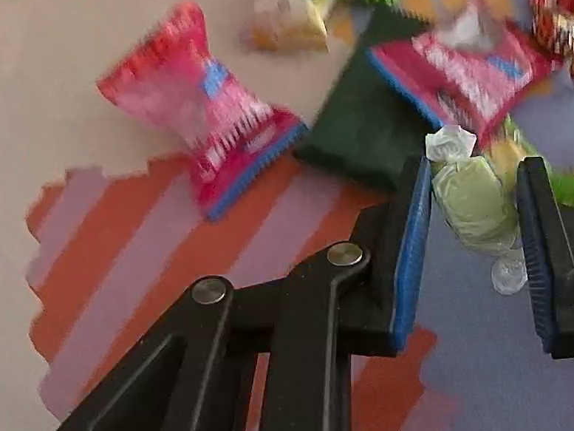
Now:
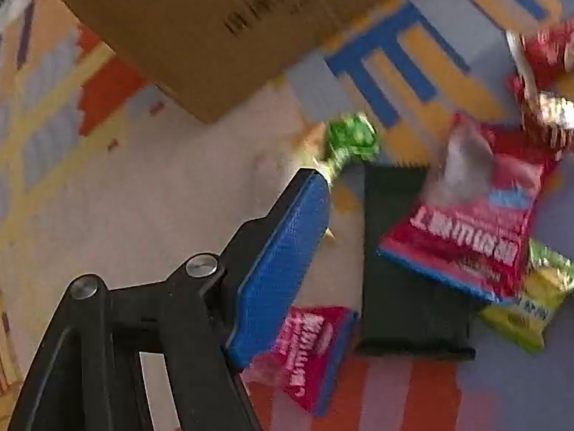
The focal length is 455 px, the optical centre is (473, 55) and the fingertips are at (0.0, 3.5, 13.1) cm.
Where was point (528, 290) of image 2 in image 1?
[492, 153]
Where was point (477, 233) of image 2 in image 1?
[467, 78]
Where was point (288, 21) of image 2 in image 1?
out of view
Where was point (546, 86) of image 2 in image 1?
[564, 7]
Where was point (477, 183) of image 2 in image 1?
[483, 43]
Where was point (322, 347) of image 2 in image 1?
[255, 144]
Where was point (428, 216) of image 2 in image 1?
[429, 45]
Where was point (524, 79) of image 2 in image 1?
out of view
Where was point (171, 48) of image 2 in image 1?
out of view
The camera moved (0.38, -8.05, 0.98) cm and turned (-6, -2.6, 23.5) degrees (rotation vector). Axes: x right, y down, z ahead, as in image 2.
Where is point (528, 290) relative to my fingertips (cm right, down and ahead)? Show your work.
Same point in image 1: (492, 153)
Lens distortion: too large to triangulate
Depth ≈ 16.2 cm
Right of the camera ≈ 2.2 cm
Down from the camera ≈ 9.3 cm
Offset = (right, down, depth) − fingertips = (2.2, 9.3, 16.2) − (0.0, 3.5, 13.1) = (2.2, 5.8, 3.1) cm
Between the fingers? no
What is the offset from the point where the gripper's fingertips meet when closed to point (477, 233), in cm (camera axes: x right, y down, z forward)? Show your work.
Same point in image 1: (467, 78)
Lens distortion: small
Without the rotation = (467, 78) rotated by (6, 2.6, -23.5) degrees = (487, 28)
Shift in y = 28 − 233 = -205 px
Pixels from centre = 28 − 55 = -27 px
Depth = (focal length × move down − pixels from centre × move ahead) / shift = (455 × (-8.05) − (-27) × 0.98) / (-205) = (-3662.75 − (-26.46)) / (-205) = -3636.29 / (-205) = 17.7 cm
Right of the camera ≈ 0.2 cm
Down from the camera ≈ 7.3 cm
Offset = (right, down, depth) − fingertips = (0.2, 7.3, 17.7) − (0.0, 3.5, 13.1) = (0.2, 3.8, 4.6) cm
Between the fingers? no
